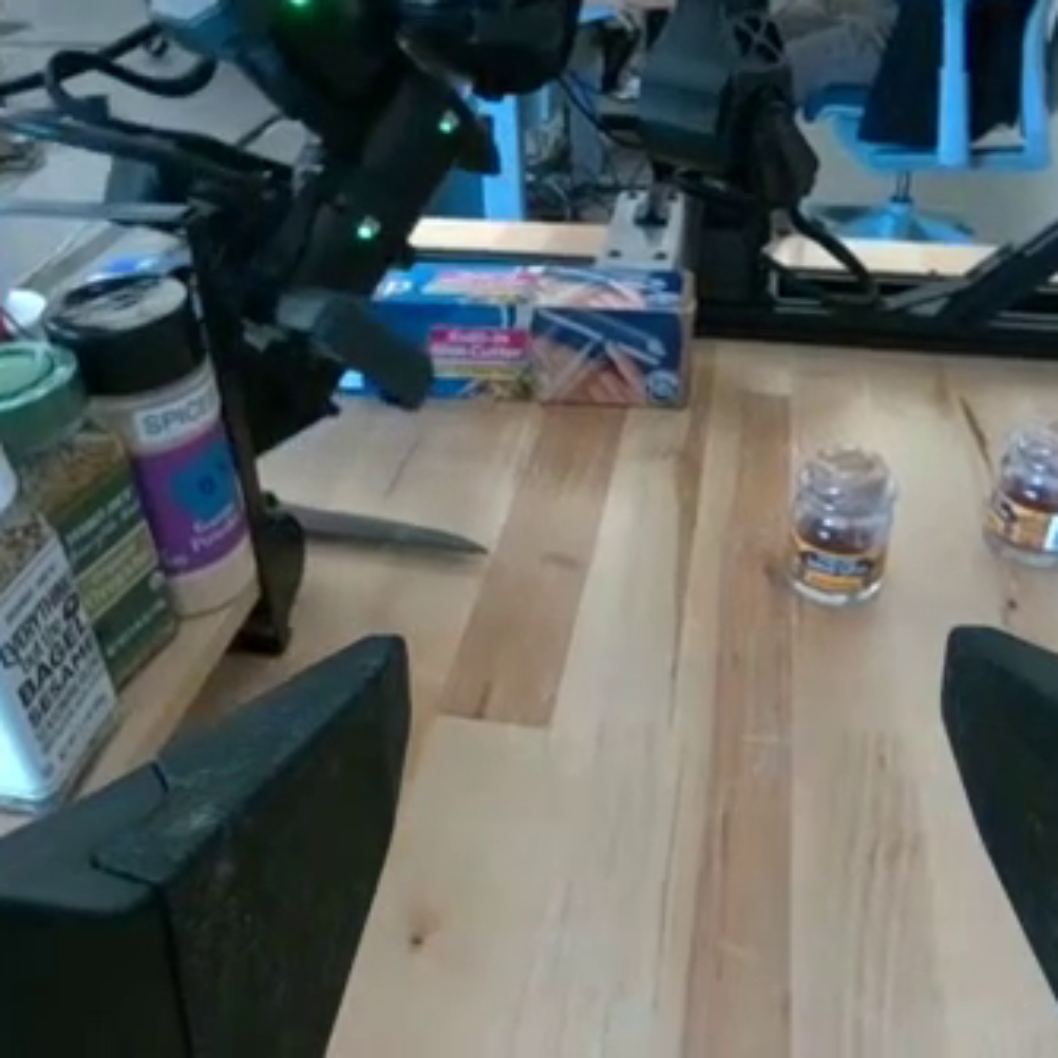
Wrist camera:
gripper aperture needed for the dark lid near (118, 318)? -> 1.5 inches
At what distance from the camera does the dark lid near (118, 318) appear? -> 12.0 inches
